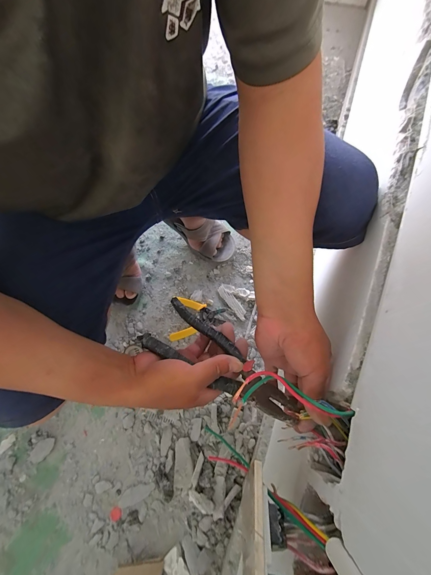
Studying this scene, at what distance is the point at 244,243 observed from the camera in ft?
2.354

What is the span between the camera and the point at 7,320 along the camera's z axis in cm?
25.5

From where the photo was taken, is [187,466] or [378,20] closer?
[187,466]

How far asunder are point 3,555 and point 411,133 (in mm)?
979

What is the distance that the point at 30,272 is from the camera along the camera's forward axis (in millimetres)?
313

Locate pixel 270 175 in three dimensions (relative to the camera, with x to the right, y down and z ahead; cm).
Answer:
(5.4, -11.1, 25.0)

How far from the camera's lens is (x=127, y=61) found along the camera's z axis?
185 mm

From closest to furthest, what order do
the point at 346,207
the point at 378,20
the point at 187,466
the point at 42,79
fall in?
the point at 42,79, the point at 346,207, the point at 187,466, the point at 378,20

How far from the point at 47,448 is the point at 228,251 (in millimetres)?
607

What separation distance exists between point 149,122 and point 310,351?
265 mm

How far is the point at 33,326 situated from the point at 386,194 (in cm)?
41.9

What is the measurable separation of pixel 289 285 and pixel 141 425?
0.492 metres

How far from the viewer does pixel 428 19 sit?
0.379 metres

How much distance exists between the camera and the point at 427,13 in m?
0.389

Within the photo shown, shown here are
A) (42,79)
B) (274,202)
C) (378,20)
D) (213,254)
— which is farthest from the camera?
(378,20)

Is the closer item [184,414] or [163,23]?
[163,23]

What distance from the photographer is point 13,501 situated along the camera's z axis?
520mm

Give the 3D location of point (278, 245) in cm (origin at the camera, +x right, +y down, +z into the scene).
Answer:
(6.4, -4.3, 25.9)

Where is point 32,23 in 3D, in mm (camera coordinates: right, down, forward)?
(-99, -143, 138)

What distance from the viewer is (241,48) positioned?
0.219m

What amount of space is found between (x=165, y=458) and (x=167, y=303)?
344mm

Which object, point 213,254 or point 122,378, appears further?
point 213,254

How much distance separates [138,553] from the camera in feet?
1.599
